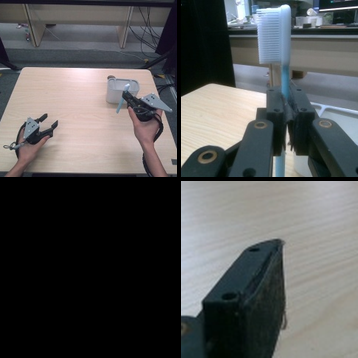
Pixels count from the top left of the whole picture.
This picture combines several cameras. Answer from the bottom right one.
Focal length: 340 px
1. Depth of the spot at (297, 285) from the viewer? Answer in a sentence.
The depth is 21.9 cm.
2. The spot at (302, 335) — depth? Tell me briefly.
Maybe 18.3 cm.
3. What's the camera depth reading for the spot at (336, 233)? Answer in a sentence.
That's 26.6 cm.
4. From where this photo was taken, how far away is the spot at (344, 225)? Answer in a sentence.
It's 27.7 cm away.
5. What's the range from the camera to the spot at (256, 338)? Tell me briefly.
8.0 cm or so.
6. When you look at this picture and think about how far things are from the camera, which would you say is nearer, the spot at (288, 241) or the spot at (291, 205)? Tell me briefly.
The spot at (288, 241), by the look of it.
